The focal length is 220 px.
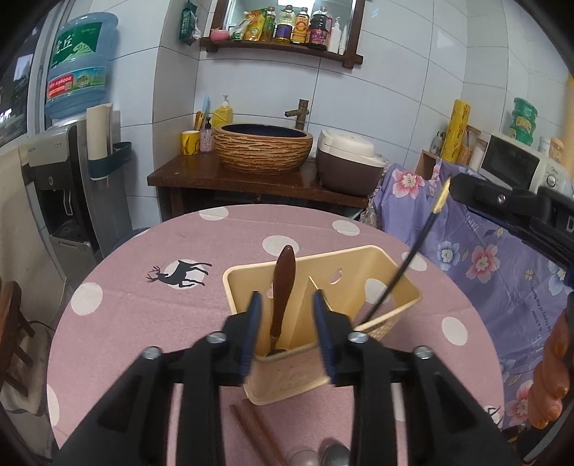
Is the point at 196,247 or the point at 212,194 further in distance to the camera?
the point at 212,194

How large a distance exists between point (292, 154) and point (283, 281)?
640 millimetres

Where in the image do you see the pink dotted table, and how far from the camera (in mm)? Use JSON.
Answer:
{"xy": [143, 305], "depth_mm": 262}

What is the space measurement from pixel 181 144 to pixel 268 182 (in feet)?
1.715

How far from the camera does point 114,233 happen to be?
0.683 m

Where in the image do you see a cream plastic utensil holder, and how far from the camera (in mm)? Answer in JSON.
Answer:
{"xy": [362, 261], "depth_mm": 199}

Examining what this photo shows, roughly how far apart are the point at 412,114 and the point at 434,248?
761 mm

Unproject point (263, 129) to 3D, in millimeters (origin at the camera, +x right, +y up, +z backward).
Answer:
(-110, 495, -894)

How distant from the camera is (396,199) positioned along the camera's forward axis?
0.701 m

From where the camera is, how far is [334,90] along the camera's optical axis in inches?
34.55

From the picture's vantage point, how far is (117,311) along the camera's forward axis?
0.781 ft

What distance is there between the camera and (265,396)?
176 millimetres

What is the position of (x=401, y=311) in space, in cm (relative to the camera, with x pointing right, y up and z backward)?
(8.2, -5.1, -13.8)

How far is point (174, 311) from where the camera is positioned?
0.270 meters

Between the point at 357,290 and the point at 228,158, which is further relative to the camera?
the point at 228,158

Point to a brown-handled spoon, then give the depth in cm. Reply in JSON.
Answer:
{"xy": [282, 286], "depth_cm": 15.0}

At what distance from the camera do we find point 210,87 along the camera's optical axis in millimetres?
837

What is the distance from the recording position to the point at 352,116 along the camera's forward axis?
3.134ft

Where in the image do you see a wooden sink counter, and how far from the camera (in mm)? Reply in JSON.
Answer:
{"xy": [233, 176], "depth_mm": 702}

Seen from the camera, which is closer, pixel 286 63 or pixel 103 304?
pixel 103 304

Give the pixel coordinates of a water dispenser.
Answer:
(72, 161)

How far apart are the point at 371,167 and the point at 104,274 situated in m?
0.735
